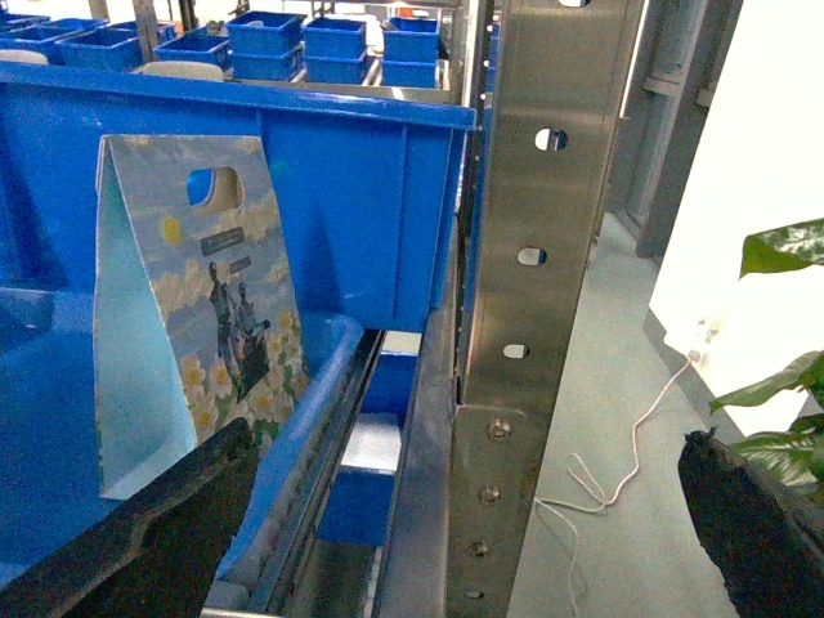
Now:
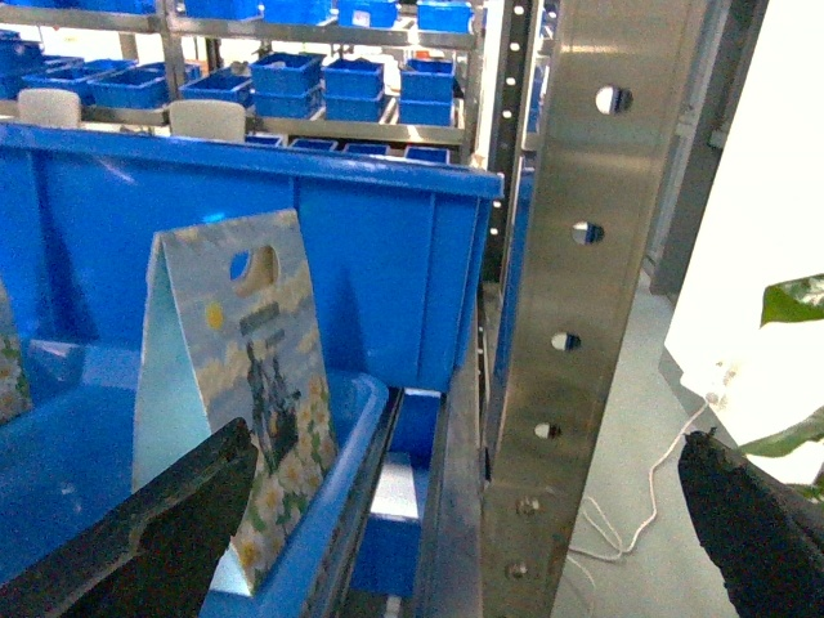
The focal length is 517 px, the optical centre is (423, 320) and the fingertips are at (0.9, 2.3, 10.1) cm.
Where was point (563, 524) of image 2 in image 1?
[534, 447]
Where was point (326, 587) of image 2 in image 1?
[299, 509]
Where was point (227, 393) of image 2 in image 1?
[188, 310]
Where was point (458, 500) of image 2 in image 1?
[429, 428]
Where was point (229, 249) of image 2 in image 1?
[186, 164]
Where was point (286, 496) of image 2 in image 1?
[256, 422]
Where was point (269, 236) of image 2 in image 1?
[231, 158]
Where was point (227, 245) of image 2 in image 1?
[184, 160]
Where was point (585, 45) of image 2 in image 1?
out of view
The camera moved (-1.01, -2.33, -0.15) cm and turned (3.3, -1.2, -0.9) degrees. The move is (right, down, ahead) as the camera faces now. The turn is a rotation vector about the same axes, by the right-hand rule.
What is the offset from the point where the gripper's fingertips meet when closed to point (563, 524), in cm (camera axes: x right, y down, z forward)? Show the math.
In image 1: (534, 447)
Lens distortion: small
Without the rotation = (534, 447) rotated by (-3.3, 1.2, 0.9) degrees = (545, 482)
Shift in y = 482 - 524 = -42 px
Pixels from centre = 482 - 320 = 162 px
Depth = (focal length * move down - pixels from centre * move ahead) / shift = (517 * (-2.33) - 162 * (-0.15)) / (-42) = (-1204.61 - (-24.3)) / (-42) = -1180.31 / (-42) = 28.1 cm
Right of the camera = (x - centre x) * depth / focal length = (563 - 423) * 28.1 / 517 = 7.6 cm
Down from the camera = (y - centre y) * depth / focal length = (524 - 320) * 28.1 / 517 = 11.1 cm
From the fingertips = (right, down, depth) - fingertips = (7.6, 11.1, 28.1) - (0.9, 2.3, 10.1) = (6.7, 8.8, 18.0) cm
Would the fingertips close on that exact spot? no
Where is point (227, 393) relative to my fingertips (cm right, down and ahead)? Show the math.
In image 1: (188, 310)
Lens distortion: small
Without the rotation = (188, 310) rotated by (-3.3, 1.2, 0.9) degrees = (201, 336)
Shift in y = 336 - 393 = -57 px
Pixels from centre = 336 - 320 = 16 px
Depth = (focal length * move down - pixels from centre * move ahead) / shift = (517 * (-2.33) - 16 * (-0.15)) / (-57) = (-1204.61 - (-2.4)) / (-57) = -1202.21 / (-57) = 21.1 cm
Right of the camera = (x - centre x) * depth / focal length = (227 - 423) * 21.1 / 517 = -8.0 cm
Down from the camera = (y - centre y) * depth / focal length = (393 - 320) * 21.1 / 517 = 3.0 cm
From the fingertips = (right, down, depth) - fingertips = (-8.0, 3.0, 21.1) - (0.9, 2.3, 10.1) = (-8.9, 0.7, 11.0) cm
Would the fingertips close on that exact spot? no
